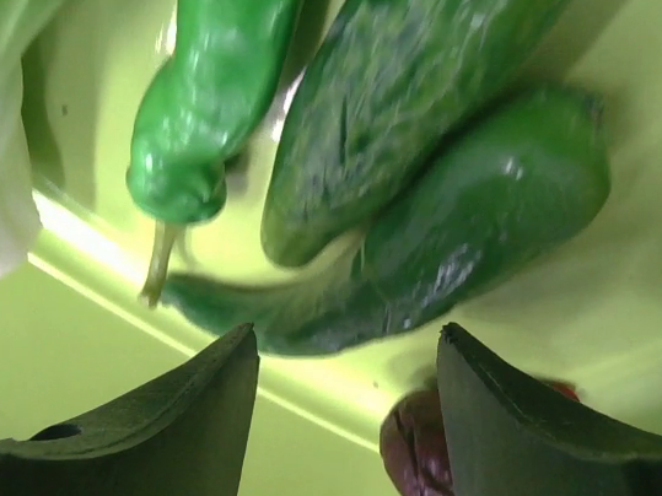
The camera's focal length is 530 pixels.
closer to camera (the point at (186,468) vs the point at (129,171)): the point at (186,468)
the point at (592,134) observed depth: 8.8 cm
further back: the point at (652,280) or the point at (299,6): the point at (652,280)
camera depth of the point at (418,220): 10.7 cm
